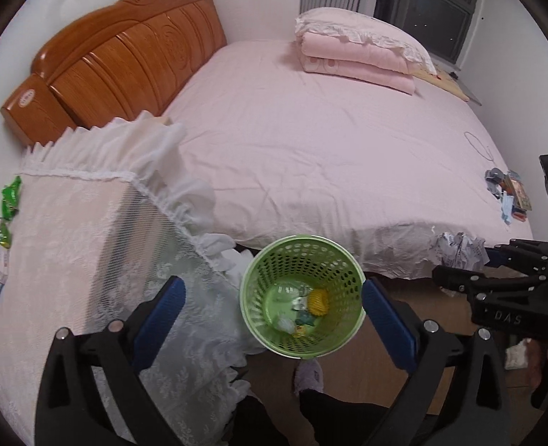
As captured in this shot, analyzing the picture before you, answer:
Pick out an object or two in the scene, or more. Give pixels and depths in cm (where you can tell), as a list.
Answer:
- green perforated basket [295, 240]: 48.7 cm
- wooden headboard [126, 60]: 47.4 cm
- lace-covered nightstand [80, 246]
- pillow [362, 52]: 74.2 cm
- pink bed [312, 138]: 67.5 cm

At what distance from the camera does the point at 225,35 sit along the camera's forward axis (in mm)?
1170

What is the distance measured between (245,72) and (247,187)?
749 mm

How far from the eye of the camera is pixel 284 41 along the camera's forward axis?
1204 mm

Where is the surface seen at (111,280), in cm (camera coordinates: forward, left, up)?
(17.3, 16.4, -5.8)

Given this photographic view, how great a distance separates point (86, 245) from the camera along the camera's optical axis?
0.166 metres

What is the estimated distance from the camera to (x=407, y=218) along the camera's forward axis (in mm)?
530

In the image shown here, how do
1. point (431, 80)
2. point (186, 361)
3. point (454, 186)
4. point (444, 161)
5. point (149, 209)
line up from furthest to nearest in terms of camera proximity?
point (431, 80)
point (444, 161)
point (454, 186)
point (186, 361)
point (149, 209)

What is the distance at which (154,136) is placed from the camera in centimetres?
22.5

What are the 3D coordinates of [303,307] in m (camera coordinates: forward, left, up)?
(0.642, -0.092, -0.259)

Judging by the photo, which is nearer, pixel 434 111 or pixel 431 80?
pixel 434 111

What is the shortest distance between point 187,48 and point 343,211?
1.068 metres

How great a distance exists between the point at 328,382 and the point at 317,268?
606 mm

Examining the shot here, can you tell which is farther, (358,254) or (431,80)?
(431,80)

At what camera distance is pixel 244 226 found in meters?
0.558

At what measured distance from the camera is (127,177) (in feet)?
0.661

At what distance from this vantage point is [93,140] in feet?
0.720

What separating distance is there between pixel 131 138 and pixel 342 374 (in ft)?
3.521
